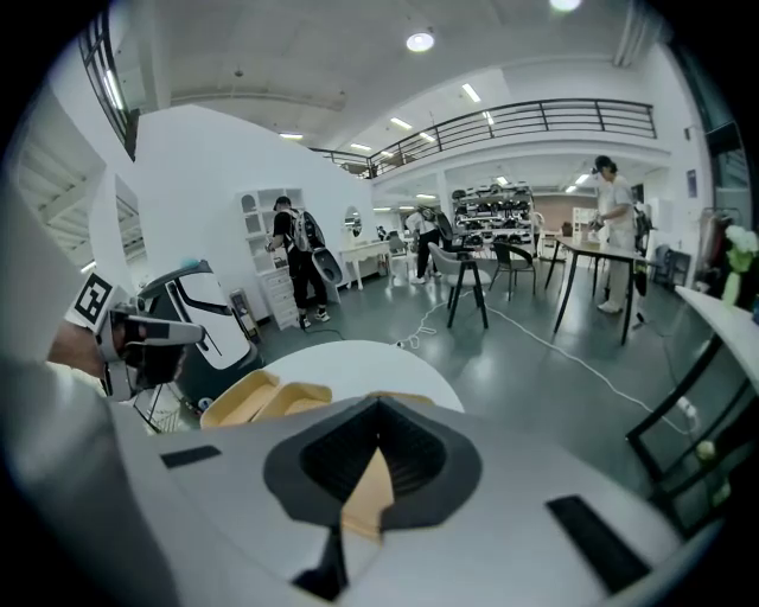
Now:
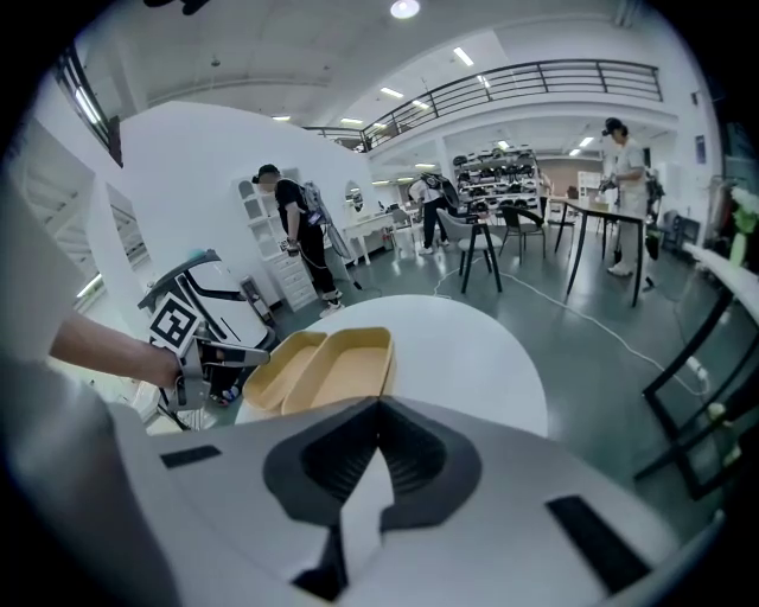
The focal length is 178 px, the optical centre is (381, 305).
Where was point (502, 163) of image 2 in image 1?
[499, 198]
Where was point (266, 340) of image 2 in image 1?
[247, 357]
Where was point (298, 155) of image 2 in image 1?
[304, 176]
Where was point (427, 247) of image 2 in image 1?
[420, 276]
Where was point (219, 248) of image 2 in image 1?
[212, 260]
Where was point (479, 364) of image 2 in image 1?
hidden
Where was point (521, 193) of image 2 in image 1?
[515, 229]
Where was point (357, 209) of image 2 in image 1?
[355, 233]
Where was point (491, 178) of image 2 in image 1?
[488, 213]
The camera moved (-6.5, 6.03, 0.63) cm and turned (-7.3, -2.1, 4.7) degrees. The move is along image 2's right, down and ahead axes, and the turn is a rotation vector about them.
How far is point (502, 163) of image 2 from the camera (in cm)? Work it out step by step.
In image 1: (499, 198)
Lens distortion: too large to triangulate
Depth ≈ 283.8 cm
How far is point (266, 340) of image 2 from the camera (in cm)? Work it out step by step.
In image 1: (247, 357)
Lens distortion: too large to triangulate
Depth ≈ 139.4 cm
